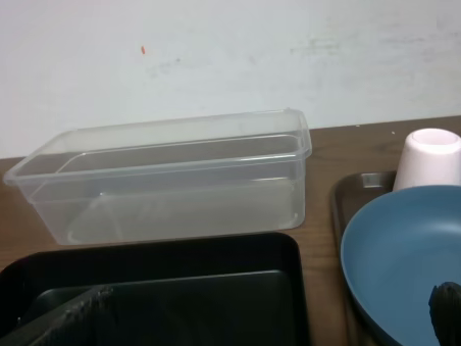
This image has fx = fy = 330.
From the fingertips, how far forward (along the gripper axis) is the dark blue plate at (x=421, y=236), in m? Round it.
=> About 0.20 m.
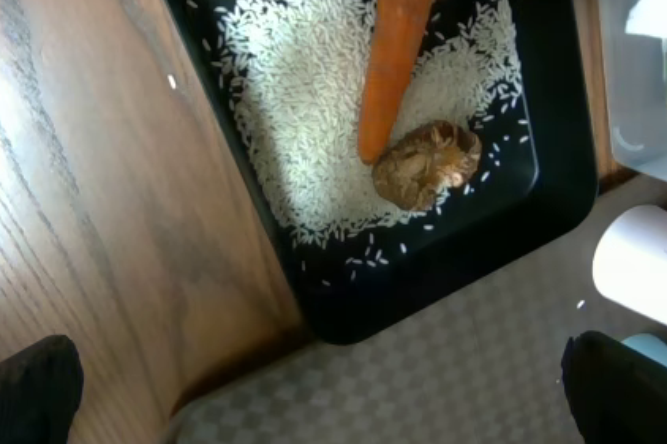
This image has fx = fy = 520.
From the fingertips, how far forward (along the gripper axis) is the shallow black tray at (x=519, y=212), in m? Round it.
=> About 0.22 m.
